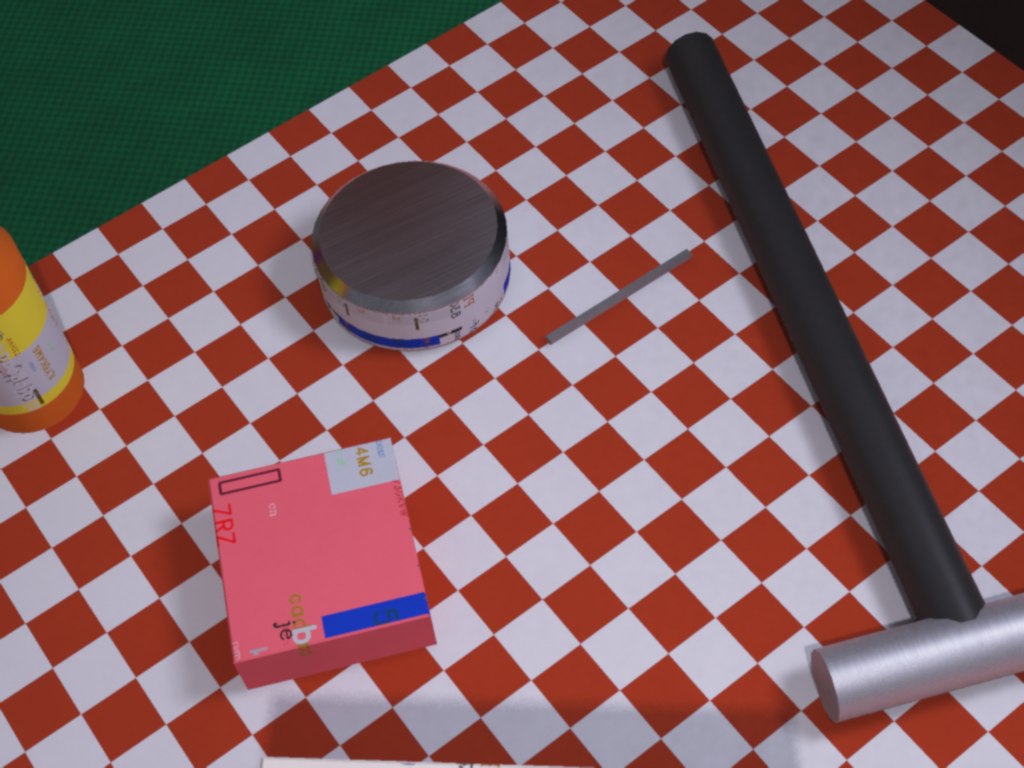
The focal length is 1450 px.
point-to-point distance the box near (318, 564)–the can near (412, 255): 144 mm
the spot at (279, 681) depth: 549 mm
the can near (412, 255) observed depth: 616 mm
